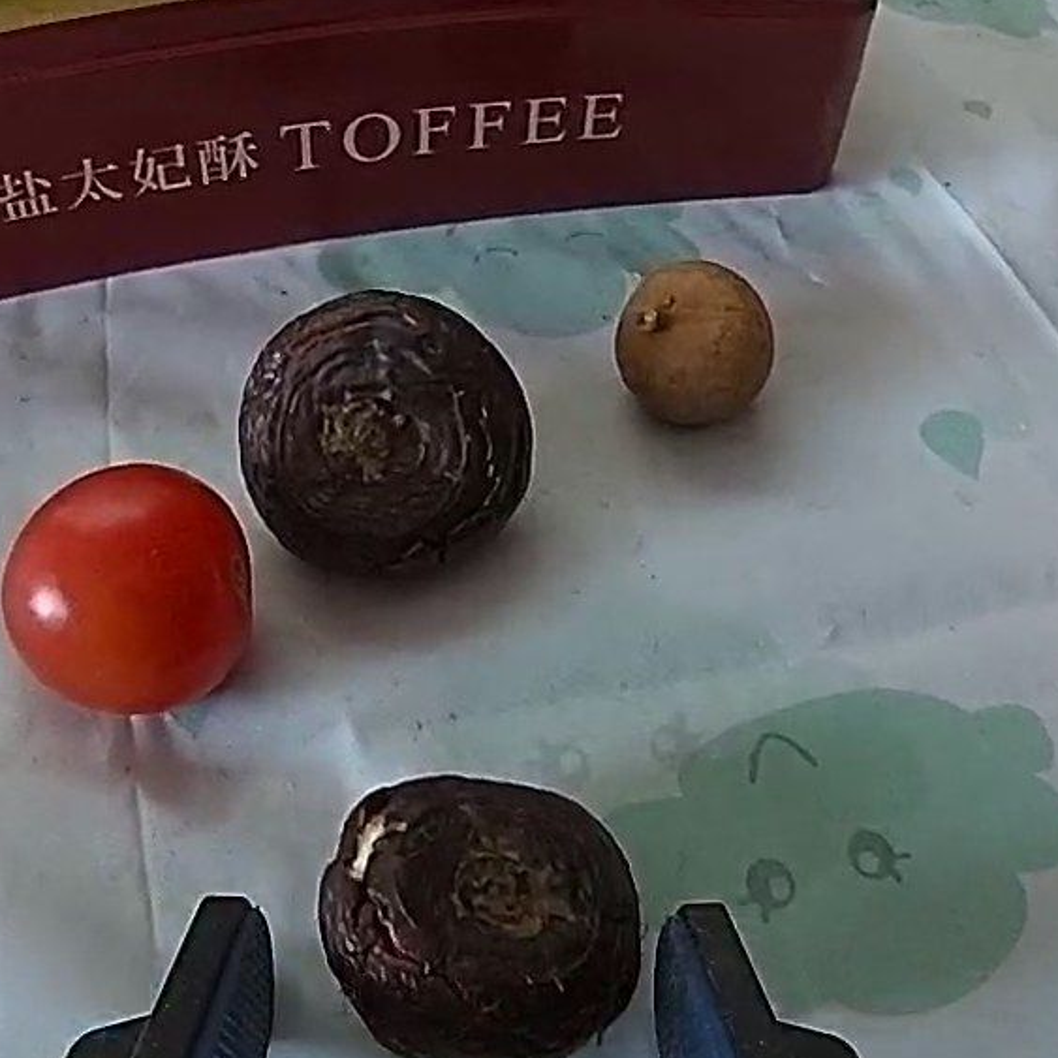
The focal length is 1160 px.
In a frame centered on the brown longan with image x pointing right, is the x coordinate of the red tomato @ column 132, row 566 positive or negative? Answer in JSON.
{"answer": "negative"}
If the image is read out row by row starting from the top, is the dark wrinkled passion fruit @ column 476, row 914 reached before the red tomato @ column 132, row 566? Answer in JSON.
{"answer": "no"}
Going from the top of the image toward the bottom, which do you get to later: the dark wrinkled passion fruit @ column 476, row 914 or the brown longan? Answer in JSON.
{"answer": "the dark wrinkled passion fruit"}
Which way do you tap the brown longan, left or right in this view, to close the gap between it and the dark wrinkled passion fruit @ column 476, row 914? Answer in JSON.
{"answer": "left"}
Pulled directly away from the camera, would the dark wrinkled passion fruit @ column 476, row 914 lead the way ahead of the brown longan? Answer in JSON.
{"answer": "no"}
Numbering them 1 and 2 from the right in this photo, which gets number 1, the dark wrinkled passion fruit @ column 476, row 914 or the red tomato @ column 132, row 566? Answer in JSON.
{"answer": "the dark wrinkled passion fruit"}
